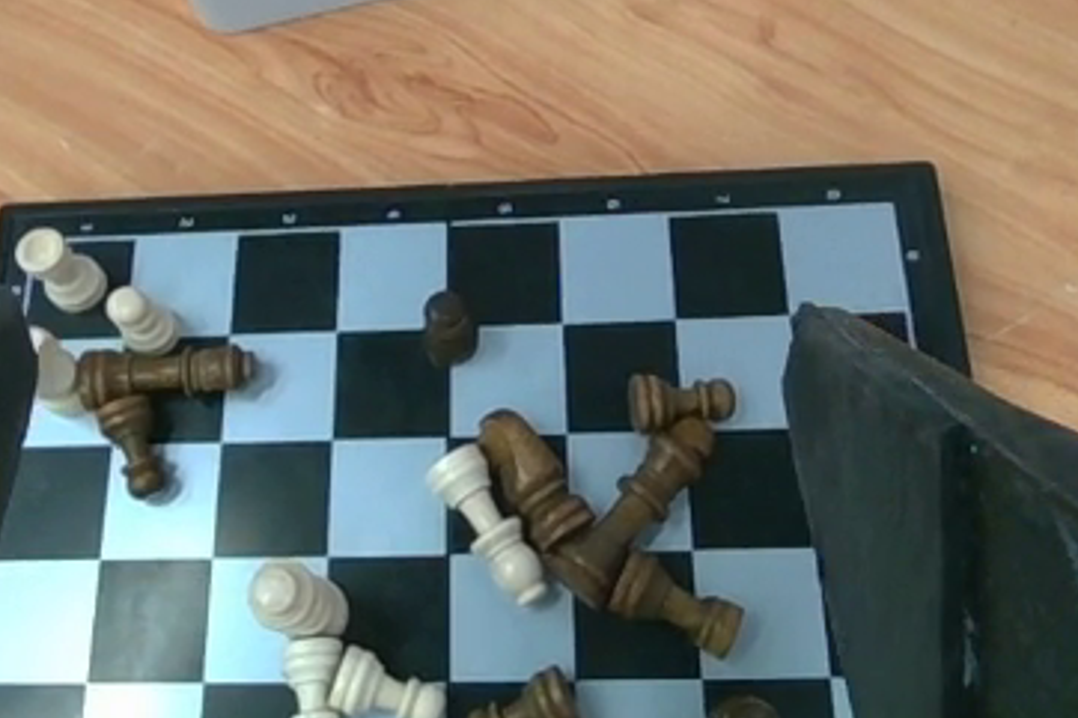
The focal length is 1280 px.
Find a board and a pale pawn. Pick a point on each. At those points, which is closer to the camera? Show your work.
Board: pixel (620, 275), depth ≈ 36.6 cm
Pale pawn: pixel (367, 692), depth ≈ 31.4 cm
Compare the depths: 31.4 < 36.6
Closer to the camera: pale pawn
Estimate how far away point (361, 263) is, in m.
0.377
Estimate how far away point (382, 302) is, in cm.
37.0
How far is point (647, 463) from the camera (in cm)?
33.1
